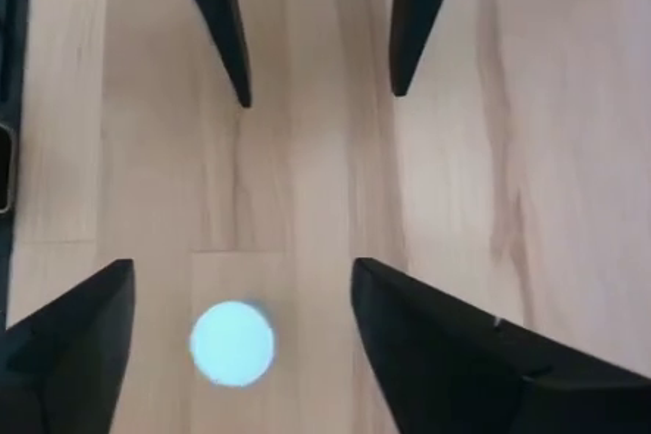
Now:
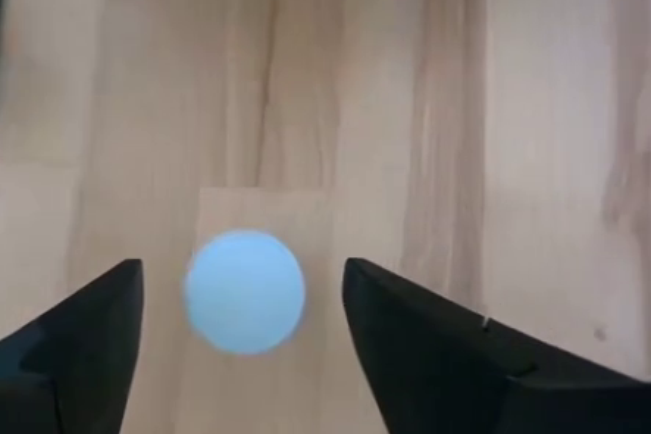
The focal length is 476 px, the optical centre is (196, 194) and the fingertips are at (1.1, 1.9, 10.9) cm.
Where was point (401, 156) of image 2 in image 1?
[343, 219]
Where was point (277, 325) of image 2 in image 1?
[257, 365]
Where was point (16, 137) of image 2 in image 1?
[43, 222]
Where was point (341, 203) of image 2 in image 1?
[301, 258]
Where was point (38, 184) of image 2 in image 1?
[66, 259]
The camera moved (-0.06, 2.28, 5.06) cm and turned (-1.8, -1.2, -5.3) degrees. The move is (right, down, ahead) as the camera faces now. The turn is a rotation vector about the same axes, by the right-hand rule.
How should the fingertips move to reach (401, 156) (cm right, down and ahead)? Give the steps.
In image 1: (343, 219)
Lens distortion: small
With the camera's turn undone = (343, 219) rotated by (1.8, 1.2, 5.3) degrees = (351, 218)
Parallax in y = 218 - 156 = 62 px
Pixels from centre = 218 - 194 = 24 px
Depth = (focal length * move down - pixels from centre * move ahead) / parallax = (476 * 2.28 - 24 * 5.06) / 62 = (1085.28 - 121.44) / 62 = 963.84 / 62 = 15.5 cm
Right of the camera = (x - centre x) * depth / focal length = (401 - 196) * 15.5 / 476 = 6.7 cm
Down from the camera = (y - centre y) * depth / focal length = (156 - 194) * 15.5 / 476 = -1.2 cm
Offset = (right, down, depth) - fingertips = (6.7, -1.2, 15.5) - (1.1, 1.9, 10.9) = (5.6, -3.1, 4.6) cm
Is that point where the fingertips would close? no
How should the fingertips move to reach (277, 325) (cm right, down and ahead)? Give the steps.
In image 1: (257, 365)
Lens distortion: small
With the camera's turn undone = (257, 365) rotated by (1.8, 1.2, 5.3) degrees = (251, 354)
Parallax in y = 354 - 325 = 29 px
Pixels from centre = 354 - 194 = 160 px
Depth = (focal length * move down - pixels from centre * move ahead) / parallax = (476 * 2.28 - 160 * 5.06) / 29 = (1085.28 - 809.6) / 29 = 275.68 / 29 = 9.5 cm
Right of the camera = (x - centre x) * depth / focal length = (277 - 196) * 9.5 / 476 = 1.6 cm
Down from the camera = (y - centre y) * depth / focal length = (325 - 194) * 9.5 / 476 = 2.6 cm
Offset = (right, down, depth) - fingertips = (1.6, 2.6, 9.5) - (1.1, 1.9, 10.9) = (0.5, 0.7, -1.4) cm
Is that point where the fingertips would close? yes
